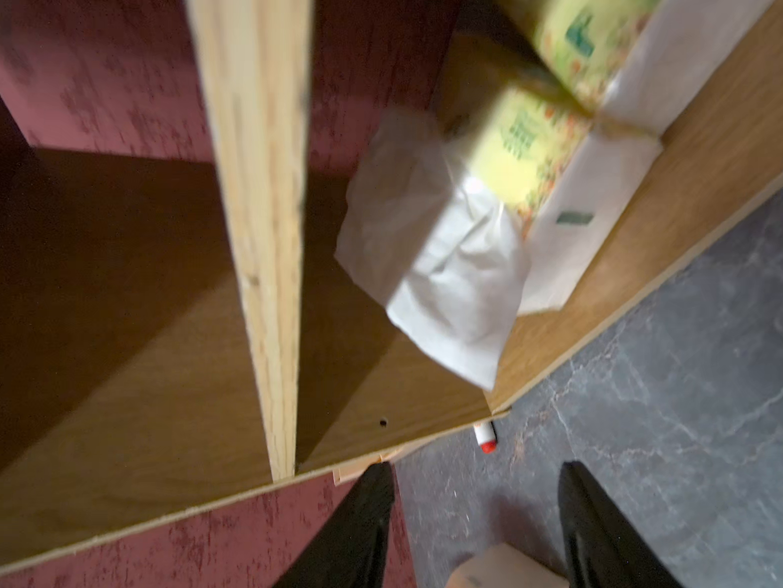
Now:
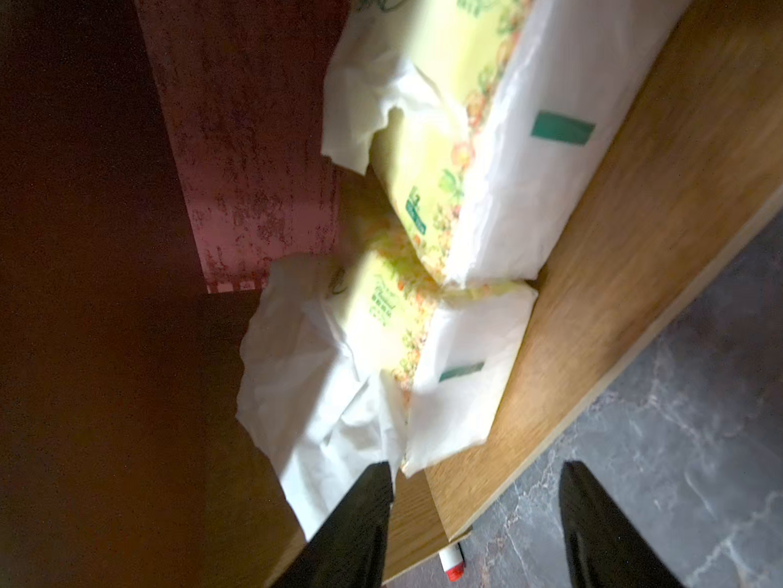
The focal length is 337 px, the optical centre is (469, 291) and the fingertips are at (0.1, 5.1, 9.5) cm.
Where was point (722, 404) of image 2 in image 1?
out of view
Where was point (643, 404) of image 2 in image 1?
[742, 263]
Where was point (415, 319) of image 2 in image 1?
[561, 146]
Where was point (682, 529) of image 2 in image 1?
[760, 367]
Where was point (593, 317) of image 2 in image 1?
[722, 168]
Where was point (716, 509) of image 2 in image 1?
out of view
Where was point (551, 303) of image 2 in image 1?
[672, 161]
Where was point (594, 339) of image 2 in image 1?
[716, 190]
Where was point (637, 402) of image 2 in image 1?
[735, 262]
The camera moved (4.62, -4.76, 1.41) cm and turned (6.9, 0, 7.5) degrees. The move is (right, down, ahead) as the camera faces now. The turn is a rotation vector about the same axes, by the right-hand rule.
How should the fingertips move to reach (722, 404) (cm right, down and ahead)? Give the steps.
In image 1: out of view, so can't triangulate
Depth ≈ 10.3 cm
Right of the camera ≈ 7.7 cm
Down from the camera ≈ 3.2 cm
From the fingertips = (right, down, depth) - fingertips = (7.7, 3.2, 10.3) - (0.1, 5.1, 9.5) = (7.6, -1.9, 0.8) cm
Is that point where the fingertips would close? no
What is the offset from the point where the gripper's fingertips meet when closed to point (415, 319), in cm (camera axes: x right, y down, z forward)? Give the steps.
In image 1: (561, 146)
Lens distortion: small, but non-square pixels can throw off triangulation
Depth ≈ 11.5 cm
Right of the camera = (x - centre x) × depth / focal length = (415 - 469) × 11.5 / 337 = -1.8 cm
Down from the camera = (y - centre y) × depth / focal length = (319 - 291) × 11.5 / 337 = 1.0 cm
From the fingertips = (right, down, depth) - fingertips = (-1.8, 1.0, 11.5) - (0.1, 5.1, 9.5) = (-1.9, -4.1, 2.0) cm
Is that point where the fingertips would close? no
